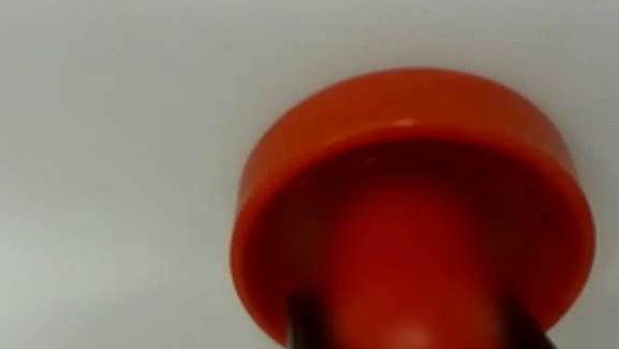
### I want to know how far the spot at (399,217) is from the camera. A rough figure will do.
6 inches.

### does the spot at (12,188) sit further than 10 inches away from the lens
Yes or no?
No.

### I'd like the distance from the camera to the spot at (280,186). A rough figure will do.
6 inches.

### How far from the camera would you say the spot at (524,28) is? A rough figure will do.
6 inches.

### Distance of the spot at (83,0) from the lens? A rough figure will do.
6 inches.

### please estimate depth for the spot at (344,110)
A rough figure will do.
6 inches.

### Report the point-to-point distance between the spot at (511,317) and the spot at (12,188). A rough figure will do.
5 inches.

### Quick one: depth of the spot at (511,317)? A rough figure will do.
6 inches.

